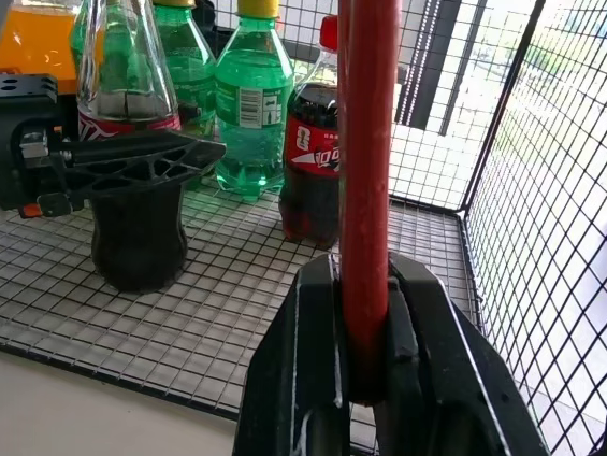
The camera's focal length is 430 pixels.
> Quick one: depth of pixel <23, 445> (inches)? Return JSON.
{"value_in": 6.9}
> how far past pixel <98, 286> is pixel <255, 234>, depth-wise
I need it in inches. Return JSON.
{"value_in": 2.8}
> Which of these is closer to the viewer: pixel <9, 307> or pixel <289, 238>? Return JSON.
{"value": "pixel <9, 307>"}
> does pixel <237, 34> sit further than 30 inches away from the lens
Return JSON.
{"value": false}
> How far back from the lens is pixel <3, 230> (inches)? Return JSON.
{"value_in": 11.3}
